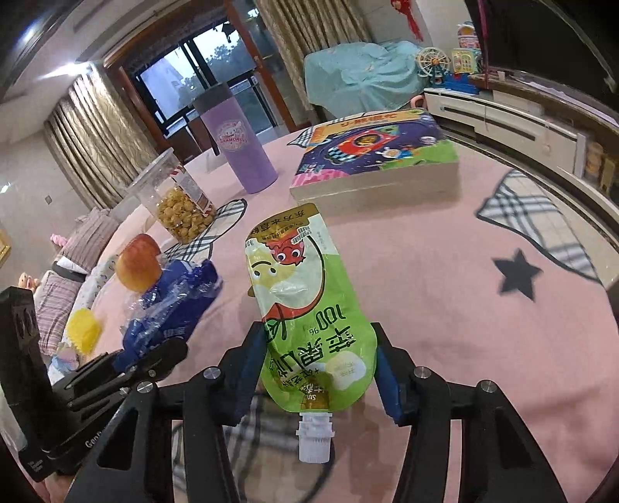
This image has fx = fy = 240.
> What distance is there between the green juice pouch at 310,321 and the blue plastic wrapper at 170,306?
I get 10.9 centimeters.
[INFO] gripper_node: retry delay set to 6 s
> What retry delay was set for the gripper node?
The retry delay was set to 6 s.
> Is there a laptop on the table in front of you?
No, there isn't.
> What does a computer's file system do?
It organizes how files are stored, named and found on a storage device.
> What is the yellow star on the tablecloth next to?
The star is dark grey, not yellow; it's near a plaid patch.
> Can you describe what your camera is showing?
My black gripper is around a green pouch with a white cap, over a pink-covered table in a living room with fruit, a blue wrapper, a jar of snacks, a purple bottle and a colorful box.
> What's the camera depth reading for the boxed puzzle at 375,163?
Looks like 21.8 centimeters.
